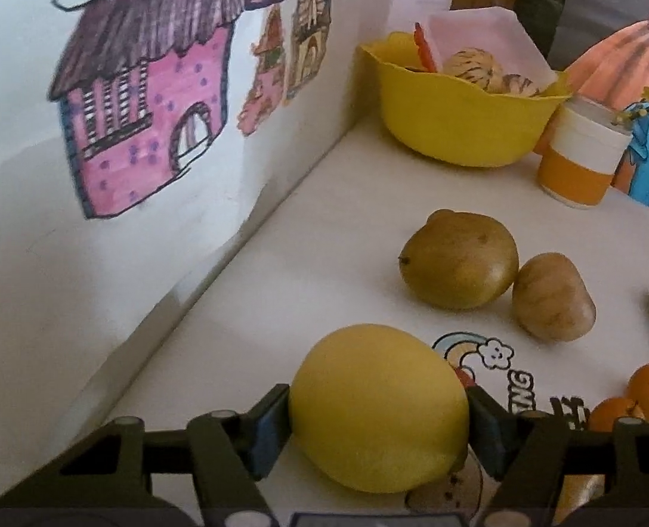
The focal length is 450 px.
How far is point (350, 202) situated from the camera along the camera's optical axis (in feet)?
1.070

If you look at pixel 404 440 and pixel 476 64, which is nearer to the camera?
pixel 404 440

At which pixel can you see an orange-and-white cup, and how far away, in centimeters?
(579,160), 37.8 centimeters

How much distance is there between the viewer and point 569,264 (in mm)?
217

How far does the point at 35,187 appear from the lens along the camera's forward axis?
0.094 metres

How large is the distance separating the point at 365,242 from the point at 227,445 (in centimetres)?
21.2

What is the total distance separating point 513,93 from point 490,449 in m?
0.335

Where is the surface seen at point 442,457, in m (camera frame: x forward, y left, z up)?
(0.120, -0.034, -0.058)

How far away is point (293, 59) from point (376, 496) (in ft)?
0.685

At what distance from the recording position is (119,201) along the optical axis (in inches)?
4.97

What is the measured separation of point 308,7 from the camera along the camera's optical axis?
220 mm

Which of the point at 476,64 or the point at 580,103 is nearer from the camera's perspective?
the point at 476,64

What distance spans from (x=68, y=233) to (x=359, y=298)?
0.526 ft

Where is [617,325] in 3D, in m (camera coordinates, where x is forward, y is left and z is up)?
(0.252, -0.199, -0.041)

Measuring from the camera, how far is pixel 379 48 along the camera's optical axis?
0.417 metres

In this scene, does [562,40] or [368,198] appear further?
[562,40]

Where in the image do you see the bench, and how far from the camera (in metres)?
(314, 232), 0.286 metres

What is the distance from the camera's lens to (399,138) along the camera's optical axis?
16.49 inches

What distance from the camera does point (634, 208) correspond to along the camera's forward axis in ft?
1.460
